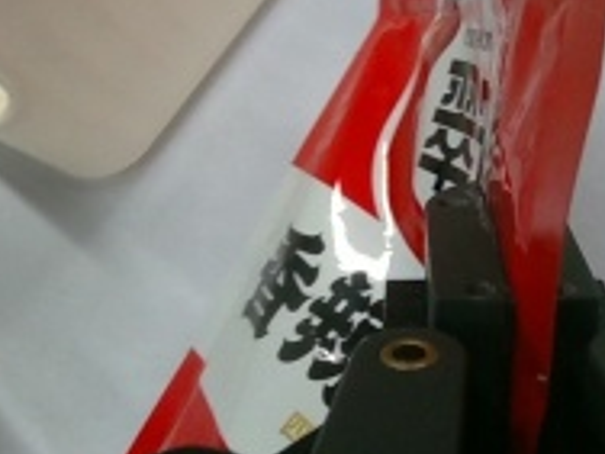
Depth estimate for point (387, 407), please. Round it. Reply in plain English.
Answer:
It's about 0.06 m away.
Which of these two is further from the camera: point (297, 230), point (33, 165)? Reply in plain English.
Answer:
Point (33, 165) is farther.
Is point (20, 194) or is point (249, 133) the farther one from the camera? Reply in plain English.
Answer:
point (20, 194)
Depth estimate for point (162, 101), please. Round it. Reply in plain English.
Answer:
Maybe 0.24 m.
